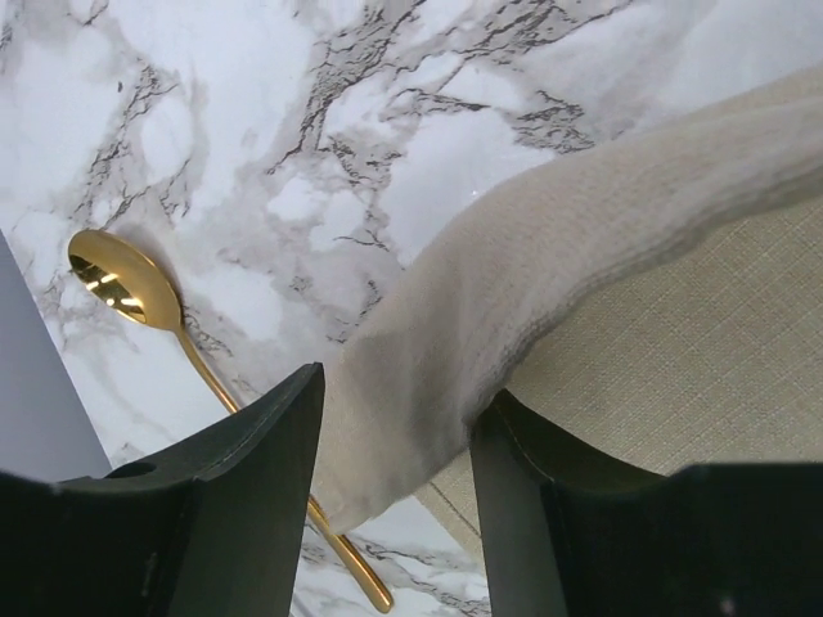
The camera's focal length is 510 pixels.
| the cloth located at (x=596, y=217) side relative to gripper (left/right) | Right. |
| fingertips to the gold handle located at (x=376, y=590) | 12.2 cm. |
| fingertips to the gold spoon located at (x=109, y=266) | 14.0 cm. |
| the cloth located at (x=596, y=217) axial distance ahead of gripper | 1.5 cm. |
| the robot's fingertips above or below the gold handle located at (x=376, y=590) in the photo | Above. |
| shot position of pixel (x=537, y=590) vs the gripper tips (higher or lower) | Lower. |
